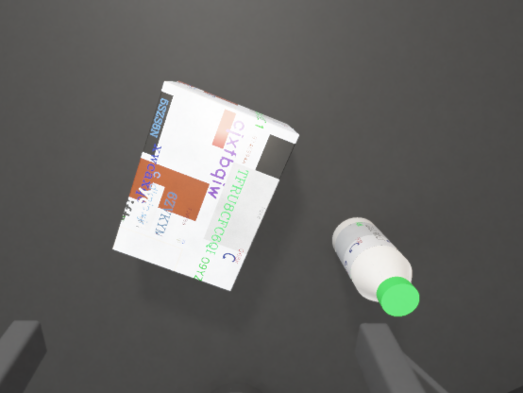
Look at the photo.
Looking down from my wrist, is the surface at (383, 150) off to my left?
nope

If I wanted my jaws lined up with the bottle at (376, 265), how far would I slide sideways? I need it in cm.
right by 13.7

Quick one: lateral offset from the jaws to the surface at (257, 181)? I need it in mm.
right by 32

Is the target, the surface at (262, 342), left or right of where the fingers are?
right

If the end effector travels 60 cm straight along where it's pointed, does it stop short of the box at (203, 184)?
nope

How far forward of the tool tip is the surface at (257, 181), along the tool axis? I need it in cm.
25.2

